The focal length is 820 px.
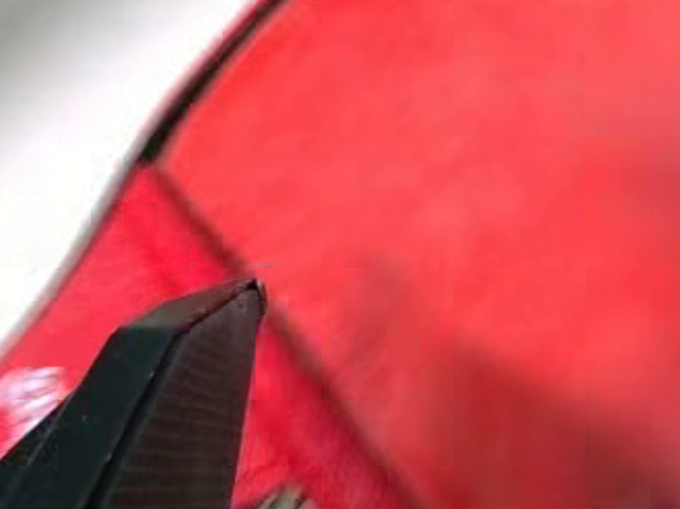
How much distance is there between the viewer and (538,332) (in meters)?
0.118

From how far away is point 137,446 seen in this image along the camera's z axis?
0.225ft

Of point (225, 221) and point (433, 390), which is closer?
point (433, 390)

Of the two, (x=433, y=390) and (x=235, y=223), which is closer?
(x=433, y=390)

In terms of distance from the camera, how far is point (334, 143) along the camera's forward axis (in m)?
0.170

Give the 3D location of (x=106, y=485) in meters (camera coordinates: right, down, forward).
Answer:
(-0.017, 0.017, 0.064)

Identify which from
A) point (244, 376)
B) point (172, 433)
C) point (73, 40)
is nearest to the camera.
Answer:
point (172, 433)

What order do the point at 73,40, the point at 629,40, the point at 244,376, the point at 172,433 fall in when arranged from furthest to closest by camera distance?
the point at 73,40
the point at 629,40
the point at 244,376
the point at 172,433

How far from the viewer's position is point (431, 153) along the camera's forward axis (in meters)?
0.152

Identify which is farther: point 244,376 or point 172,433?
point 244,376

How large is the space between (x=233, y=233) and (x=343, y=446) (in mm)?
62

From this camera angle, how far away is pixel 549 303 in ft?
0.389

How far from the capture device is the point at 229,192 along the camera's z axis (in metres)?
0.179

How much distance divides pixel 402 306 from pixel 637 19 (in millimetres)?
66

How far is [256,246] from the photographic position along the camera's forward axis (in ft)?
0.546

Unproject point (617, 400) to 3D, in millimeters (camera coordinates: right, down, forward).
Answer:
(37, 19, 104)

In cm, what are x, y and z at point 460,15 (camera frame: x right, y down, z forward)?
(2.6, -5.1, 17.0)

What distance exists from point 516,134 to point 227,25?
0.129 metres

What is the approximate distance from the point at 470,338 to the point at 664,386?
3.4 centimetres

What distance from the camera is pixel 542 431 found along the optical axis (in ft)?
0.361

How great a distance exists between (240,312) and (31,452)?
0.112 ft

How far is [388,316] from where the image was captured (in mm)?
138
